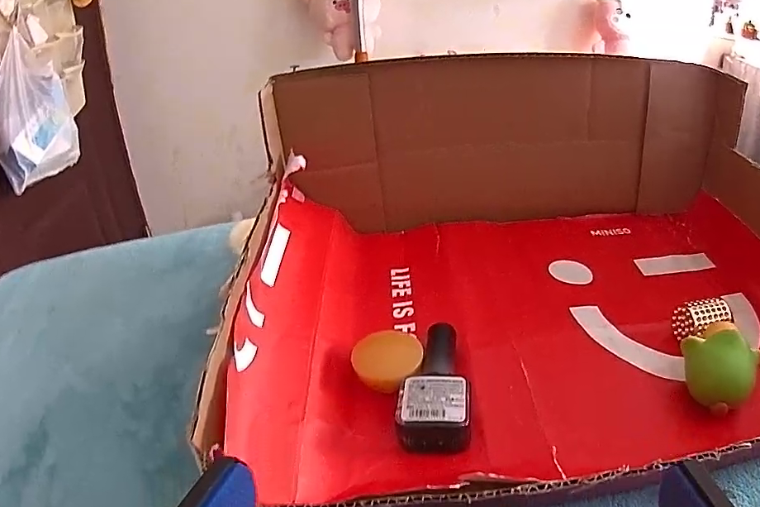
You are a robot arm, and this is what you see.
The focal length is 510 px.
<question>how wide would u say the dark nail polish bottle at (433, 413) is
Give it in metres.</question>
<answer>0.032 m</answer>
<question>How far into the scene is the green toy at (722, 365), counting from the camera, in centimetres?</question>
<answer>23.5 cm</answer>
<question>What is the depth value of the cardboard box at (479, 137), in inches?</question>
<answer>14.3 in</answer>
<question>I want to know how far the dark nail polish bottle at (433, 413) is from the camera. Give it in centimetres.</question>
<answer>22.7 cm</answer>
